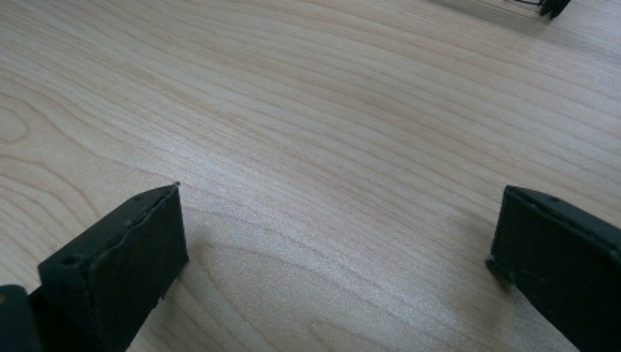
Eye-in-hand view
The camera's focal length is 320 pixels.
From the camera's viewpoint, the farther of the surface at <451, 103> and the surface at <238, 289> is the surface at <451, 103>.
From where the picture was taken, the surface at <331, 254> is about 95mm away.
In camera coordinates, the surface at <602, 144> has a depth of 112mm.
